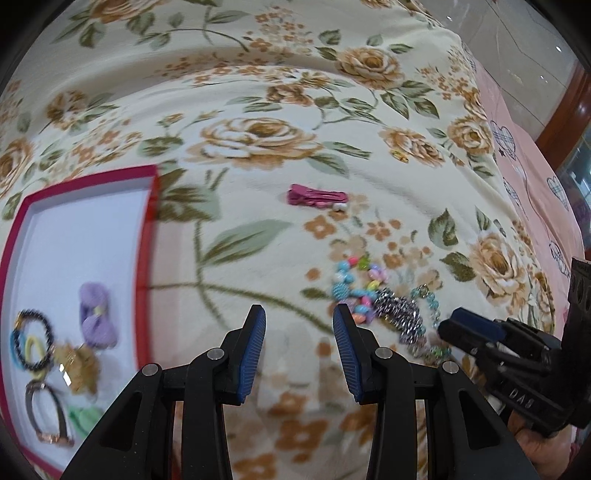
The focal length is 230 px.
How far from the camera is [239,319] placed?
15.0 cm

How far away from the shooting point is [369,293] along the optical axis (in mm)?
179

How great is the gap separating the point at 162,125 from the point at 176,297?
245 mm

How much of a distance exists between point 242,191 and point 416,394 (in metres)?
0.207

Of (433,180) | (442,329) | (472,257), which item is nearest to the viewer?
(442,329)

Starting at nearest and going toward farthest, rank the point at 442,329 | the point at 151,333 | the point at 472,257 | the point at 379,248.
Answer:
1. the point at 151,333
2. the point at 442,329
3. the point at 379,248
4. the point at 472,257

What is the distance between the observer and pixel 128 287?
0.140 metres

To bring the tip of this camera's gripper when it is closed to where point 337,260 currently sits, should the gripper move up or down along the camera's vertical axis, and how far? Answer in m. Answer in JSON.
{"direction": "up", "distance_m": 0.028}

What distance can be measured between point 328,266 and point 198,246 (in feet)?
0.358

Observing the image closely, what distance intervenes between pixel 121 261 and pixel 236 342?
0.139 metres

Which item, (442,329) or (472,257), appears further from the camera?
(472,257)

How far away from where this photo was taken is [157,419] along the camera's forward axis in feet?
0.151

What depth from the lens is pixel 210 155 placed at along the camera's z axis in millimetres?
224

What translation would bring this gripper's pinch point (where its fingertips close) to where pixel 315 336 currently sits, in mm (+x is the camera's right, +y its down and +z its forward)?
(11, 24, 23)

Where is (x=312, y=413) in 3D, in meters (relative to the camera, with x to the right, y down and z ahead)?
(0.008, 0.103, 0.120)

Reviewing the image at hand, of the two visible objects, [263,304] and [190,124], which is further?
[190,124]

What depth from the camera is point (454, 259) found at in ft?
0.707

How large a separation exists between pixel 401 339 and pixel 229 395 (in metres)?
0.145

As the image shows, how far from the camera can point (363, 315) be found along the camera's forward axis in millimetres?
166

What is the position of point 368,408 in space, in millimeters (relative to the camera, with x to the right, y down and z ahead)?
(47, 106, 123)

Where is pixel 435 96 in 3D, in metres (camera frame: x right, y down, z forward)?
(0.360, -0.414, 0.416)

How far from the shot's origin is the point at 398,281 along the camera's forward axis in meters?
0.190

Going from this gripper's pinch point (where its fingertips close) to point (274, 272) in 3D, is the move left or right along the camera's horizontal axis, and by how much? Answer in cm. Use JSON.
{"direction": "left", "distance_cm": 1.9}

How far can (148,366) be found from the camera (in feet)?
0.212

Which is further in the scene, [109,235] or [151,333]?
[109,235]

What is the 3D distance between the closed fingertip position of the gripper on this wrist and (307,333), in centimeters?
3.2

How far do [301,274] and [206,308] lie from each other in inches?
3.04
